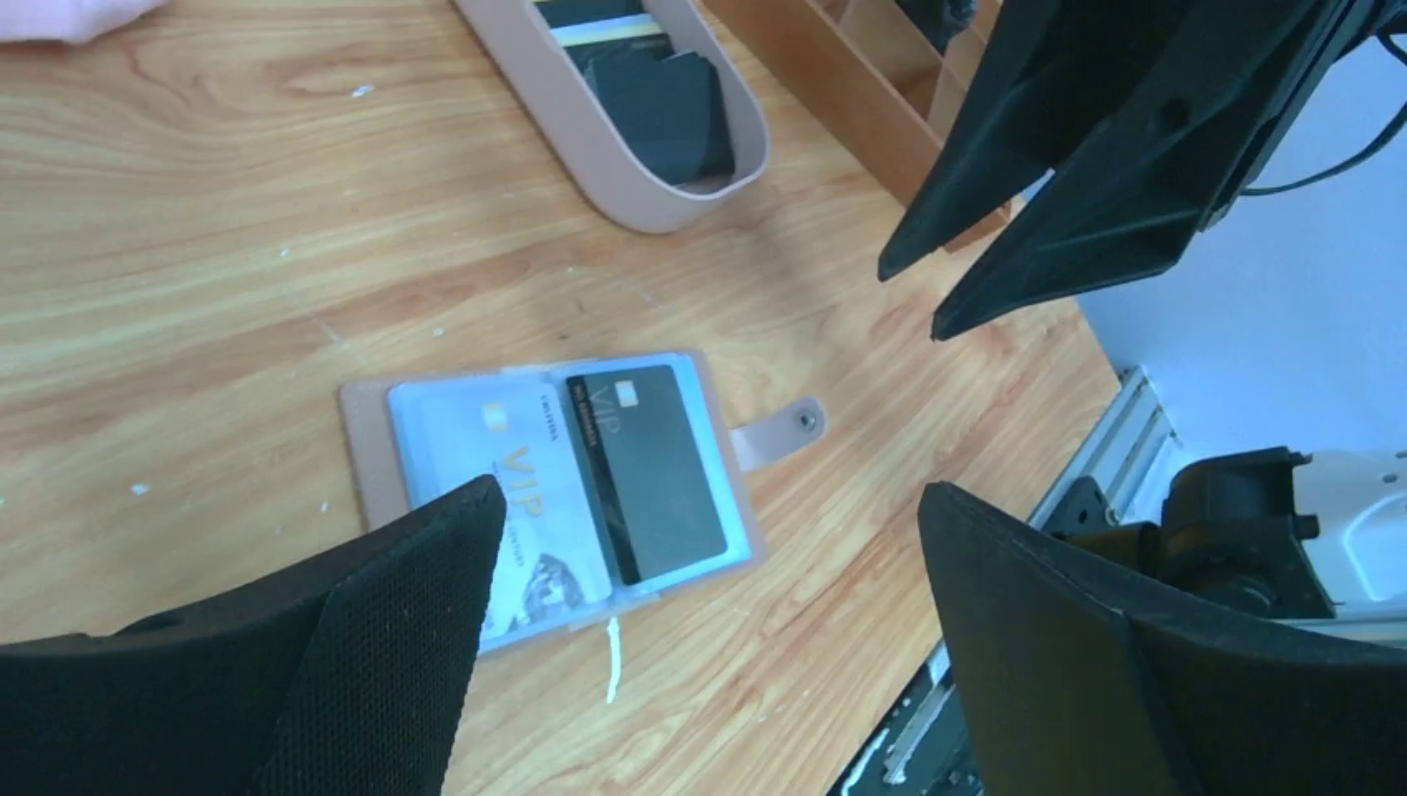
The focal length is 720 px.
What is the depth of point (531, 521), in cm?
26.0
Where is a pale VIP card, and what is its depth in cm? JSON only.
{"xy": [477, 423], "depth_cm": 25.9}
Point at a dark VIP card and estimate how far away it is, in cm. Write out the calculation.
Location: (647, 480)
Edges: (612, 373), (674, 569)
Size in pixels = √((674 − 612)² + (569 − 373)²) = 206 px
Real size ≈ 8.4 cm
Distance from the camera = focal length × real size / size in pixels = 720 × 8.4 / 206 = 29.4 cm
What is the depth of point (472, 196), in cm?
29.8
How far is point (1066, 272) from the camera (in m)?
0.227
